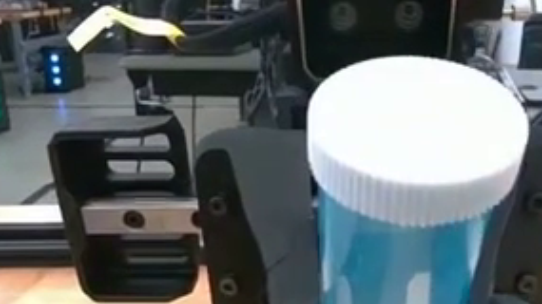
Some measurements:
- What's the distance from my viewpoint to point x=174, y=230 in meters?
- 0.184 m.
- checking depth order, point x=348, y=94 or point x=508, y=289 nearer the camera?
- Point x=348, y=94.
- Along the viewing direction, how far away is point x=29, y=14 in meters?
- 5.357 m.
- Which has the larger depth value, point x=411, y=263 or point x=290, y=109?
- Point x=290, y=109.
- Give me the range from the camera to point x=58, y=76. Give it in meters.
- 5.731 m.
- Quick check: how far is point x=58, y=76 from point x=348, y=94 in meters?
- 5.973 m.
